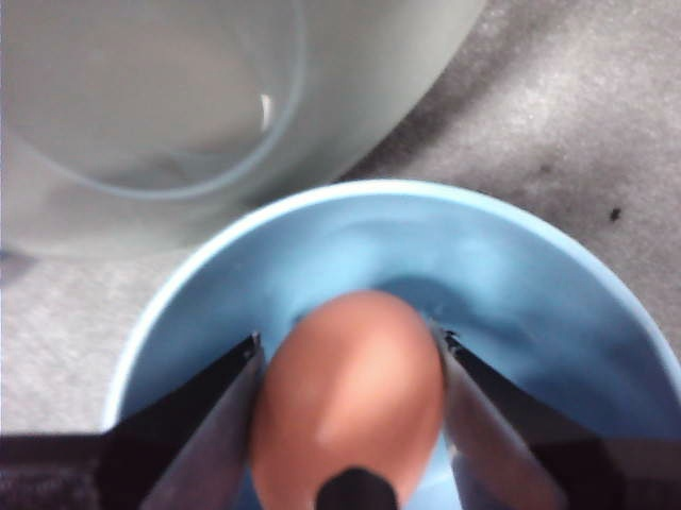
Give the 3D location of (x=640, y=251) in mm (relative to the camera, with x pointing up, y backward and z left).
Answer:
(1, -141, -85)

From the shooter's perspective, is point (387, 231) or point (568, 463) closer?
point (568, 463)

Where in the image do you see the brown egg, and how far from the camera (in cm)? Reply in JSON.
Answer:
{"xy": [350, 393], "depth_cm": 9.8}

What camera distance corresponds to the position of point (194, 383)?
0.098 m

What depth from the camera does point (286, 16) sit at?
0.139 metres

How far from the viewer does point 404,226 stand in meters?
0.110

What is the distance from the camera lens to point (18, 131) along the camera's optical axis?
154 millimetres

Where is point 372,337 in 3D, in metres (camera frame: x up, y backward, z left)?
(-0.018, -0.105, -0.005)

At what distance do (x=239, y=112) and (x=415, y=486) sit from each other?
0.386ft

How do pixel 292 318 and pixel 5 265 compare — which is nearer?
pixel 292 318

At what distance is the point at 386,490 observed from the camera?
74mm

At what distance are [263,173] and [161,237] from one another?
4.2 centimetres

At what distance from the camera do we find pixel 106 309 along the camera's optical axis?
16.7cm

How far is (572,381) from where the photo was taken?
0.114m

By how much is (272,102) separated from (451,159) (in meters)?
0.058

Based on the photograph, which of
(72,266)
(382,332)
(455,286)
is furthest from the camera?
(72,266)

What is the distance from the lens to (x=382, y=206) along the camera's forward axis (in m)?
0.098
